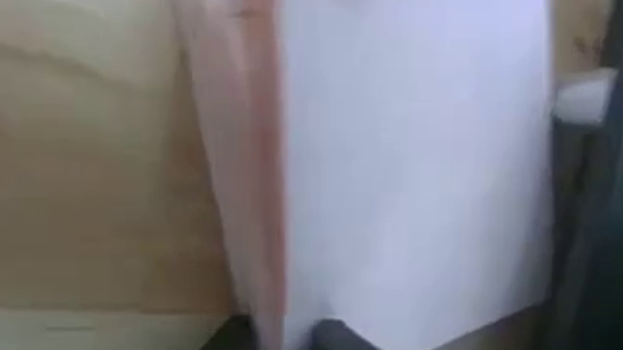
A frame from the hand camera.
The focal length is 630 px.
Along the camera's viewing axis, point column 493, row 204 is 12.7 cm out.
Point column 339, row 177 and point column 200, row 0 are 3.5 cm apart.
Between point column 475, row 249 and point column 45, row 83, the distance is 8.5 cm.
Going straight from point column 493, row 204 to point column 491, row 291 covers 1.8 cm.
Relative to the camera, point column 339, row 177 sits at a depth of 10.4 cm.
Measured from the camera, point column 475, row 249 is 12.6 cm away.
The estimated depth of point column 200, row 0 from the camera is 9.2 cm.
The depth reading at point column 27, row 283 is 8.4 cm.
